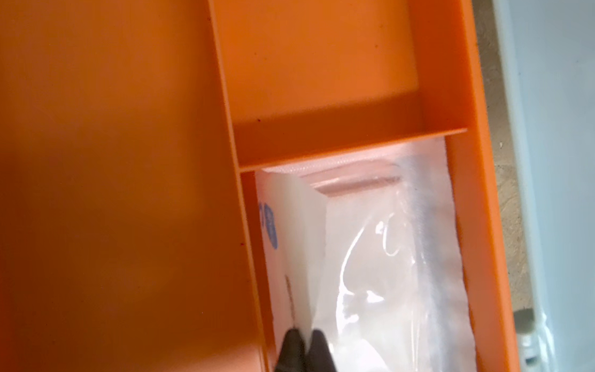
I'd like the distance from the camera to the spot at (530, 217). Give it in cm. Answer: 11.5 cm
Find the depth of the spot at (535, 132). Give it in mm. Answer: 113 mm
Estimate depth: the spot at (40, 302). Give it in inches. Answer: 4.4 in
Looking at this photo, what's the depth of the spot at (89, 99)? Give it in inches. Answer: 4.0 in
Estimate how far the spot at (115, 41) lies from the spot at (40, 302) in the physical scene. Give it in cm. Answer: 7.5 cm
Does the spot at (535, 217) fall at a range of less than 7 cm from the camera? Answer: no
